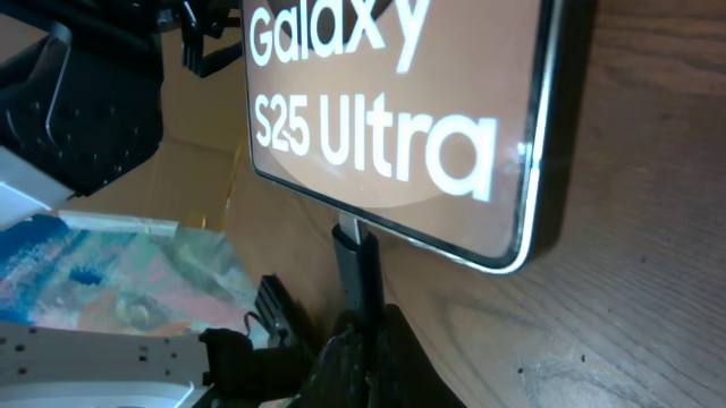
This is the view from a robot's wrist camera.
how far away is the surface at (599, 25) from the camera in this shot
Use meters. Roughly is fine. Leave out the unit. 0.27
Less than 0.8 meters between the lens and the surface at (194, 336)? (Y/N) Y.
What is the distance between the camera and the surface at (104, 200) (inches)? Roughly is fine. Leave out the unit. 31
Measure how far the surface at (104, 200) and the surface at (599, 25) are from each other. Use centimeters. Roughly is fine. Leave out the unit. 91
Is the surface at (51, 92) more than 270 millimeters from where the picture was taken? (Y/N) N.
